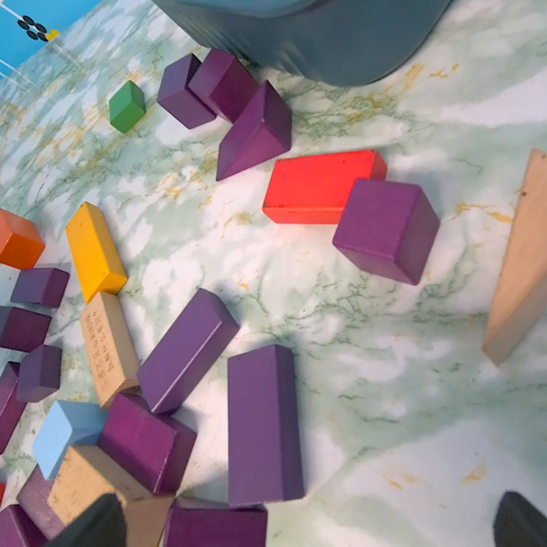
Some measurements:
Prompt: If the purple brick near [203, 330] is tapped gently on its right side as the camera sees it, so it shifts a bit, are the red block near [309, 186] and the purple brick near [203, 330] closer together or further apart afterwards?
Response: further apart

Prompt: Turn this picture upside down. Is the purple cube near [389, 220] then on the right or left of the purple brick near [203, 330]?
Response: left

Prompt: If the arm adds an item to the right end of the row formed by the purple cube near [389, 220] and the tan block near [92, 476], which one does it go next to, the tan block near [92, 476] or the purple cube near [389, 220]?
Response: the purple cube

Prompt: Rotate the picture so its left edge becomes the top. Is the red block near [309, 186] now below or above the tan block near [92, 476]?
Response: below

